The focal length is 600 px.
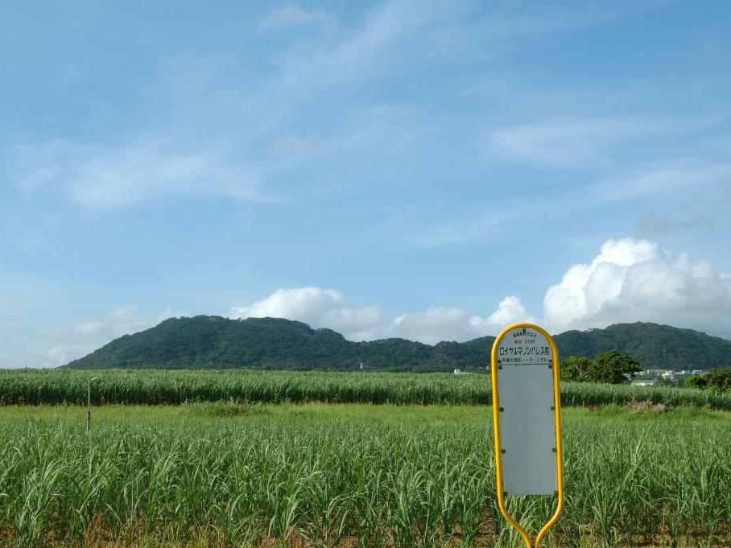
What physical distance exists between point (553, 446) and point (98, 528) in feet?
13.6

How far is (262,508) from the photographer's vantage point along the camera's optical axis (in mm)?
5506

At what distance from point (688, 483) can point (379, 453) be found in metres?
3.30

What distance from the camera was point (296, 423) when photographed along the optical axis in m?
13.1

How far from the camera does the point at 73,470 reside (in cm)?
588

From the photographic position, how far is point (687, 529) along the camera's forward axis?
6.26 m

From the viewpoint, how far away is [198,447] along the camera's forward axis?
6958 mm

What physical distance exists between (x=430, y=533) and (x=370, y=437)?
2719mm

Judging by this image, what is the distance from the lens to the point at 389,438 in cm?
796

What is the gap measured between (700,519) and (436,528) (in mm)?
2837

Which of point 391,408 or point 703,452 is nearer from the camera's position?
point 703,452

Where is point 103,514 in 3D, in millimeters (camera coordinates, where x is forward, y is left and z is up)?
(5541, 2433, -2238)

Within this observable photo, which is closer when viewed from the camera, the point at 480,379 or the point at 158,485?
the point at 158,485

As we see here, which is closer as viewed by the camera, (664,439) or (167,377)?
(664,439)

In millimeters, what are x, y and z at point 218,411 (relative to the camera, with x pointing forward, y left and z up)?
(18983, 4663, -4377)

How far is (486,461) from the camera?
648 cm

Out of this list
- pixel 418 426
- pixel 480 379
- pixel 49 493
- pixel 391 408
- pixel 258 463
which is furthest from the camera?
pixel 480 379

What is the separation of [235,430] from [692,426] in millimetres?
11192

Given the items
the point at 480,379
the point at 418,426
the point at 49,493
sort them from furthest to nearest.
the point at 480,379, the point at 418,426, the point at 49,493

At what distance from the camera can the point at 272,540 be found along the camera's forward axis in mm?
5550

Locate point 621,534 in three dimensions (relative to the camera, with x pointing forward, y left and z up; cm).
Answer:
(595, -253, -257)

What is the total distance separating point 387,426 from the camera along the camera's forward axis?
444 inches

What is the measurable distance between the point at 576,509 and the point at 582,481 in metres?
0.57
